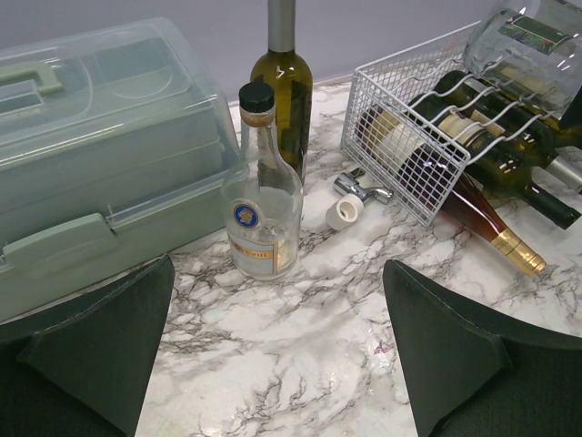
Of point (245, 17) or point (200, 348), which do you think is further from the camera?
point (245, 17)

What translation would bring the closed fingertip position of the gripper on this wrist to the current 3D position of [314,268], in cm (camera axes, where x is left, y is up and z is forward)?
(-3.4, -4.2, 33.0)

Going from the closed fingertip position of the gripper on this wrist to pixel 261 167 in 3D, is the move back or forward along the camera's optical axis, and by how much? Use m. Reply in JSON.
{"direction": "forward", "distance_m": 0.178}

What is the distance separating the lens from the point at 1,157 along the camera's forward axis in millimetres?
292

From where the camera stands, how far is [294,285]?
46.4 cm

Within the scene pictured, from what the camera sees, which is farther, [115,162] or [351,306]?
[351,306]

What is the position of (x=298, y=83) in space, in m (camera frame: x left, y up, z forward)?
(-0.005, 0.156, 0.397)

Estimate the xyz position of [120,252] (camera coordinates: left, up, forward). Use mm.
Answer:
(206, -35, 422)

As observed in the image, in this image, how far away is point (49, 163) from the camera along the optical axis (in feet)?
1.02

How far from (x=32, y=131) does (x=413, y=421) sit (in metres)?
0.47

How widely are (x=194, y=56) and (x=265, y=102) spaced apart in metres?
0.17

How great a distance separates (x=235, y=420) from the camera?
372mm

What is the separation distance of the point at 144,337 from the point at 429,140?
421mm

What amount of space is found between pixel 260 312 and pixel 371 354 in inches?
5.56

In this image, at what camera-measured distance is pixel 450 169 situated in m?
0.44

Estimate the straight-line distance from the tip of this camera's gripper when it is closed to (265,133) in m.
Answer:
0.18

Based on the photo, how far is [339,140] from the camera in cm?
62.6

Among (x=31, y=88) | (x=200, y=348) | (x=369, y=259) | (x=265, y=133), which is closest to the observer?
(x=265, y=133)

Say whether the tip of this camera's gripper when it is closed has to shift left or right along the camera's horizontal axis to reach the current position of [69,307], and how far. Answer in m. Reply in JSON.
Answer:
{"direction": "left", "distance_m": 0.053}

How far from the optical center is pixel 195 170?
0.40 meters

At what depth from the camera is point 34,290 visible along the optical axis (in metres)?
0.40

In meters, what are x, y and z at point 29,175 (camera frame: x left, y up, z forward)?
(0.231, 0.042, 0.308)

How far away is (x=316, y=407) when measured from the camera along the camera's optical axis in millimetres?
382

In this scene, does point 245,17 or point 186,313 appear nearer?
point 186,313

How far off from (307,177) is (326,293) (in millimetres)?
200

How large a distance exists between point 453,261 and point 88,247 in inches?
17.84

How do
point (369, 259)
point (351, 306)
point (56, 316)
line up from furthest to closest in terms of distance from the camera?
point (369, 259) → point (351, 306) → point (56, 316)
